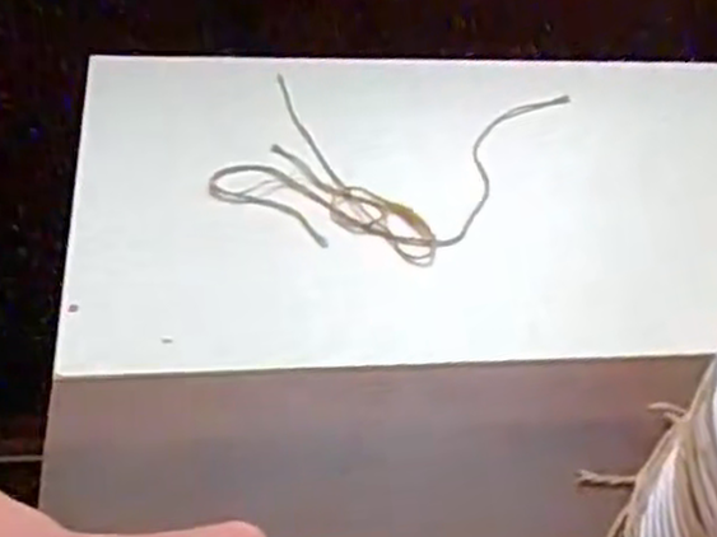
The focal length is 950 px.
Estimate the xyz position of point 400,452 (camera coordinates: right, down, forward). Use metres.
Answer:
(0.019, 0.083, 0.425)

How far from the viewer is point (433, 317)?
0.476 meters

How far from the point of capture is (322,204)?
0.540m

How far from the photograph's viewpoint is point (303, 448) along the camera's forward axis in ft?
1.378

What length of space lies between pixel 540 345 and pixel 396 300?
0.075 metres

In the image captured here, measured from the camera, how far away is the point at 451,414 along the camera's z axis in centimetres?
44.3

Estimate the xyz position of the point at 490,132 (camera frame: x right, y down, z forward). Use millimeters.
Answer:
(85, -87, 613)

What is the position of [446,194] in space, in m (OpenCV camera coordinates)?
(0.057, -0.049, 0.620)

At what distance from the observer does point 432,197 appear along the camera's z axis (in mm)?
621

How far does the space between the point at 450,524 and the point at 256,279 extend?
16.0 centimetres

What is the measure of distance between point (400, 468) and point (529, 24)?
65.5cm

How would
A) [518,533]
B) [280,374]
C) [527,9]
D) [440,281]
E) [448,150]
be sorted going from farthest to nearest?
[527,9]
[448,150]
[440,281]
[280,374]
[518,533]

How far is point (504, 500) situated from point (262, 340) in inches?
5.30

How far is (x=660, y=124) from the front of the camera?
649 millimetres

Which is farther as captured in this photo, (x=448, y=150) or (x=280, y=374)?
(x=448, y=150)

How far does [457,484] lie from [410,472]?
0.070 feet

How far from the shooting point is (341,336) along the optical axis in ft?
1.516

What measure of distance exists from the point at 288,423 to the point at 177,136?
8.74 inches

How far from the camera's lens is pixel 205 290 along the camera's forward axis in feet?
1.558

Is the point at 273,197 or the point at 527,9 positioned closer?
the point at 273,197

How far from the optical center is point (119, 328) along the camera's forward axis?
0.451 m

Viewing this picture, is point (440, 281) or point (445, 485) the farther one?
point (440, 281)

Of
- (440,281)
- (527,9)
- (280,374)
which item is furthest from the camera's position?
(527,9)
